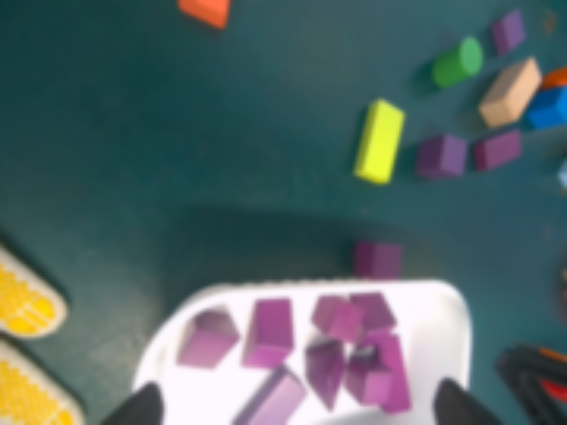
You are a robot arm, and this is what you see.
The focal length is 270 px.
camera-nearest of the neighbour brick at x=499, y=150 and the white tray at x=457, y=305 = white tray
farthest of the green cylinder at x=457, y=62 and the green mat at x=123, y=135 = green cylinder
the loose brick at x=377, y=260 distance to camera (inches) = 9
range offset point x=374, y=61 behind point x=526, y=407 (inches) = 4
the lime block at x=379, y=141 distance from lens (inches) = 9
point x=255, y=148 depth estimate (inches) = 8
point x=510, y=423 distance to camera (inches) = 13
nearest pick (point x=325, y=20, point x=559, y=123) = point x=325, y=20
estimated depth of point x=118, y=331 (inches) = 7
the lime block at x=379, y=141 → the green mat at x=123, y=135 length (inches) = 7
